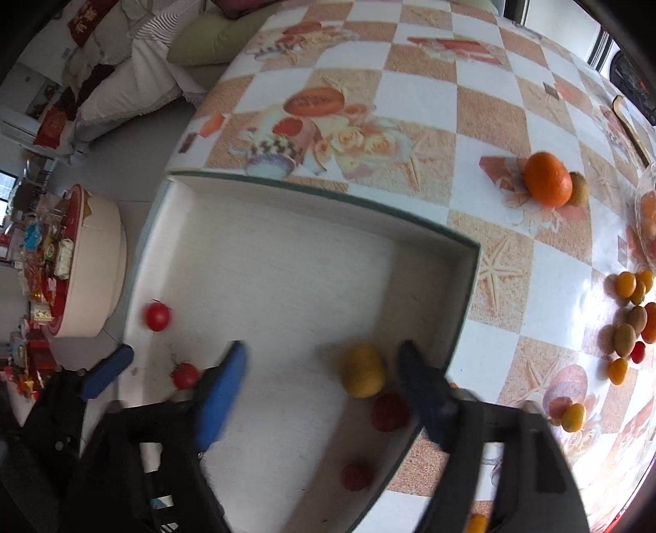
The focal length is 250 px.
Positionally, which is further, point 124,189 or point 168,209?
point 124,189

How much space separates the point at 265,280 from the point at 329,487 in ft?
0.49

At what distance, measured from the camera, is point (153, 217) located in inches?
6.06

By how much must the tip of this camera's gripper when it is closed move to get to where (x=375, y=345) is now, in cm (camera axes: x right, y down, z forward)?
(2.9, 0.0, 0.8)

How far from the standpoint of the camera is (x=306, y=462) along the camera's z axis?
0.443ft

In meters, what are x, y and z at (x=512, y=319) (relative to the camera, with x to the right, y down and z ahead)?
(0.117, 0.024, 0.121)

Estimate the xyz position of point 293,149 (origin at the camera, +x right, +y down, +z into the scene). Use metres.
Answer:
(-0.021, -0.098, 0.170)

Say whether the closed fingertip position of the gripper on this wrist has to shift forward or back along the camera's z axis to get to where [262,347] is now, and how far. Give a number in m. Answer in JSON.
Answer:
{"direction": "forward", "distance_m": 0.023}

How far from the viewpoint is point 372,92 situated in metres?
0.16

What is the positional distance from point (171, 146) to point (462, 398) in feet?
4.82

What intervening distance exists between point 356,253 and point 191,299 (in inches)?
4.87

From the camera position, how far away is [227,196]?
0.554 ft

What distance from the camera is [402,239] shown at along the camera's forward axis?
0.449ft

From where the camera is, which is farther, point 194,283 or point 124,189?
point 124,189

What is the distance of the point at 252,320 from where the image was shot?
6.14 inches

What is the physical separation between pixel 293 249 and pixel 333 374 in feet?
0.26

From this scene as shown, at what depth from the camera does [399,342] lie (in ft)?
0.44

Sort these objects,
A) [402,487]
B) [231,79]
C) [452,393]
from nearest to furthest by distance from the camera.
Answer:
[452,393] → [402,487] → [231,79]

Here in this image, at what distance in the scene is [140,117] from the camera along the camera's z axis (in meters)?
1.19

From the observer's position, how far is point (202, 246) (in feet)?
0.57

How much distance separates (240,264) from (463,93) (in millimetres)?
226

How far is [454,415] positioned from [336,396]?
3.32 inches

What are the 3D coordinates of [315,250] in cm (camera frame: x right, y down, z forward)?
(-0.4, -1.8, 15.3)

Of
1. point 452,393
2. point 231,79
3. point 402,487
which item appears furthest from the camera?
point 231,79

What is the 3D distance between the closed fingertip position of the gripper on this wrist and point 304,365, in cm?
2.4

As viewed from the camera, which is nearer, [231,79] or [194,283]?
[194,283]

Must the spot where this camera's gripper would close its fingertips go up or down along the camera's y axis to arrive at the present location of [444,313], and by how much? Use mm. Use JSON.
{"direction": "up", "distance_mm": 18}
